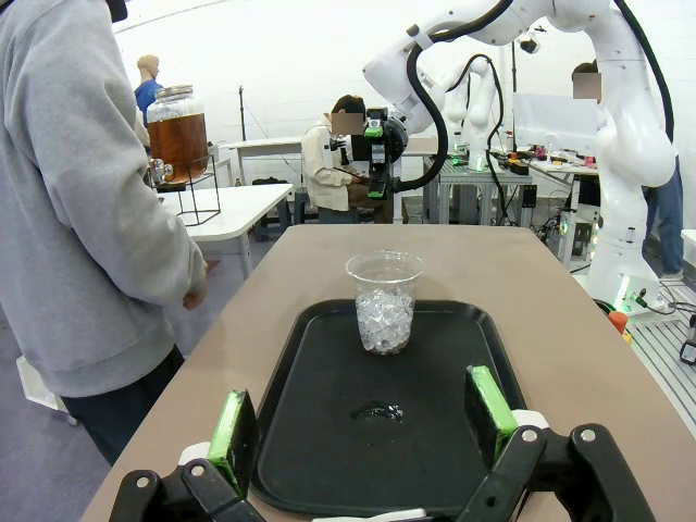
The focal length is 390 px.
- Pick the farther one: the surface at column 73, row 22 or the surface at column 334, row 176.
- the surface at column 334, row 176
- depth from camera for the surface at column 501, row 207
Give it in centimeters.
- 237.6 centimetres
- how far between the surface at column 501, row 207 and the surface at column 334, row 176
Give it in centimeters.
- 108.3 centimetres
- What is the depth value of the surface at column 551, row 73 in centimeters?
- 293.1 centimetres
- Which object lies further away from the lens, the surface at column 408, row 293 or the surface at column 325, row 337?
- the surface at column 325, row 337
